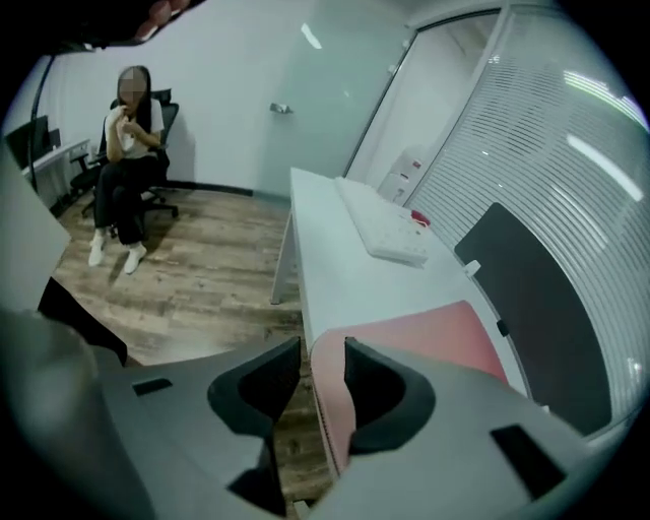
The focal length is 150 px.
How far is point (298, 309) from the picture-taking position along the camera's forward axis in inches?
35.73

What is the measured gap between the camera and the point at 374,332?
0.477ft

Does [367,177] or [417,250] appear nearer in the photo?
[417,250]

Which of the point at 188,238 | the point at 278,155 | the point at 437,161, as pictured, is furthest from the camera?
the point at 278,155

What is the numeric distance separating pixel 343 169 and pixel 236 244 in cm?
121.4

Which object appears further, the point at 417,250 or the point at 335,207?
the point at 335,207

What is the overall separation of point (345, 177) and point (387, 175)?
0.677 metres

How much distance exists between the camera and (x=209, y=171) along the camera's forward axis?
1209 mm

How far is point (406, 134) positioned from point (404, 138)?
0.178 feet

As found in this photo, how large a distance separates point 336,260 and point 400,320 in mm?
111

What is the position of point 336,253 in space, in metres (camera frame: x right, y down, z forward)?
(0.017, -0.011, 0.214)

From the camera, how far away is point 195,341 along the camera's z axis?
1.830ft

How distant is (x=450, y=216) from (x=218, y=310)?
3.884 ft

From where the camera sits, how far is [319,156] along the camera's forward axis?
4.280 ft

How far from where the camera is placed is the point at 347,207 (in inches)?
13.54

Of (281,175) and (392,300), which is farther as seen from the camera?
(281,175)

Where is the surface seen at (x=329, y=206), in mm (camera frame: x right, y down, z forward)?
(10, -118, 319)

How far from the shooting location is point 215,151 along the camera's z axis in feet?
3.593

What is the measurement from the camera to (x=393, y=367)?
0.061 metres

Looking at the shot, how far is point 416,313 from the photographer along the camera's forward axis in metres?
0.190

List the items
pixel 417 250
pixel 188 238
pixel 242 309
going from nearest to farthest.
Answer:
pixel 417 250, pixel 242 309, pixel 188 238

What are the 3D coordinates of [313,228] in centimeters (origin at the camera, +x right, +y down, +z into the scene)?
(-1.8, -5.3, 23.7)

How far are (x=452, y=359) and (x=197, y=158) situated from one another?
204.7 cm
